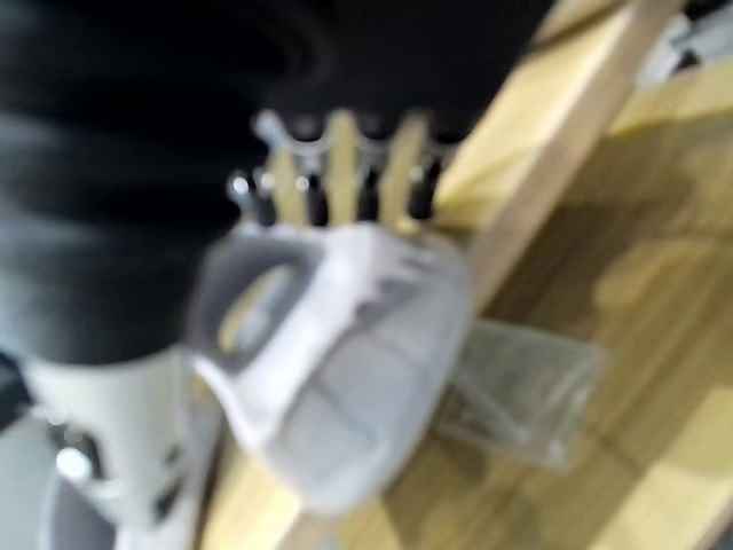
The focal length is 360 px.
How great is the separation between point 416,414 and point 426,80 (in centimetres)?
9.6

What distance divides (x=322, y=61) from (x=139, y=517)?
0.175 meters

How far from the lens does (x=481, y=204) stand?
0.470 feet

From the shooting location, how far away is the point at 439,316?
12.1 centimetres

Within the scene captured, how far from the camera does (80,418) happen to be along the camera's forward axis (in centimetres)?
9.1

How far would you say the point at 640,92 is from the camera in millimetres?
226

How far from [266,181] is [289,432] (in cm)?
8.3

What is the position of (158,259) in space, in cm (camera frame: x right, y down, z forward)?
(-3.4, -0.6, 6.5)

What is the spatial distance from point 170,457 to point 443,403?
20.2cm

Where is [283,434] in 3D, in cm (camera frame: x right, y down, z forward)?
(-2.1, 4.6, 11.6)

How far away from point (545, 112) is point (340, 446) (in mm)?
145

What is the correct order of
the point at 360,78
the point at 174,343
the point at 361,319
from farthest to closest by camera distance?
the point at 361,319
the point at 174,343
the point at 360,78

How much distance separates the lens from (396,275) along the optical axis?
0.394ft

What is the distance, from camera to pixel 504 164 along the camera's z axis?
14.4 cm

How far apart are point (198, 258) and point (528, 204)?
0.119 meters

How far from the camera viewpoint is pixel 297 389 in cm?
11.5

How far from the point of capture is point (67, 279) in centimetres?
6.3

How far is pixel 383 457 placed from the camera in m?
0.120

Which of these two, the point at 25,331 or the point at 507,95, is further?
the point at 507,95

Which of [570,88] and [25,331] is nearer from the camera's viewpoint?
[25,331]

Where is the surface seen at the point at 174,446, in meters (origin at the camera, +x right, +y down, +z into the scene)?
(-0.063, 0.055, 0.131)

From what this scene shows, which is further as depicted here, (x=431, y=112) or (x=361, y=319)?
(x=361, y=319)

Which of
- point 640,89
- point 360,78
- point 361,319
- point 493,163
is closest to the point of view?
point 360,78
